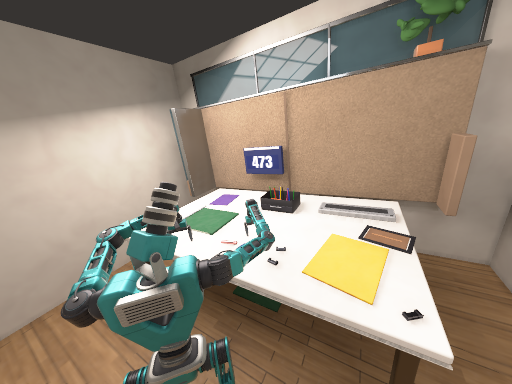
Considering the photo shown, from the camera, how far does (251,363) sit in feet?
4.285

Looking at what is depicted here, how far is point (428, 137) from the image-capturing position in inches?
64.47

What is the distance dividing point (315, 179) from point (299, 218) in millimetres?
767

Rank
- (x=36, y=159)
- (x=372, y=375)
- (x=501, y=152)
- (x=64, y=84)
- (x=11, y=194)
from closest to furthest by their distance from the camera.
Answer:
(x=372, y=375) < (x=501, y=152) < (x=11, y=194) < (x=36, y=159) < (x=64, y=84)

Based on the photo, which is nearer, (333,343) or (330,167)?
(333,343)

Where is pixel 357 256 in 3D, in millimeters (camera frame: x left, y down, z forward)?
(-631, 401, 1137)

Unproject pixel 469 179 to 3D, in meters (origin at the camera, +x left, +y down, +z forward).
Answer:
(-2.008, -0.118, 1.721)

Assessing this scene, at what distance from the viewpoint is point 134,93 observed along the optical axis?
8.249ft

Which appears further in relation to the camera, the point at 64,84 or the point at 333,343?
the point at 64,84

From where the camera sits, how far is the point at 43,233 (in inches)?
73.77

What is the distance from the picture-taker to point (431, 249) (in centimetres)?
205.9

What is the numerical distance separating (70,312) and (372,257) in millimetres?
1393

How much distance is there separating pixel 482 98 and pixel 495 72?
0.183 meters

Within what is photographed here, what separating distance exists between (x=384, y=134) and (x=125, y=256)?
3.491 metres

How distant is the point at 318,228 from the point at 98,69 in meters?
3.026

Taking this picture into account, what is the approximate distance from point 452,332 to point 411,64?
2.118m

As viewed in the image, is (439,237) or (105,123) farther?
(105,123)

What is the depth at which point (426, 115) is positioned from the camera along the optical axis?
5.239 ft

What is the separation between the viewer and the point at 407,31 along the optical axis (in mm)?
1506

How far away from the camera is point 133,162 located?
256.2 cm

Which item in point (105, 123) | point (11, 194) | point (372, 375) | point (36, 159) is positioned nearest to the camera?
point (372, 375)

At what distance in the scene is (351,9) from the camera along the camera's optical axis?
172.6 cm

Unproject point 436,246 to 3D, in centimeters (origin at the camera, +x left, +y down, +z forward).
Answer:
(-200.0, 60.4, 202.7)
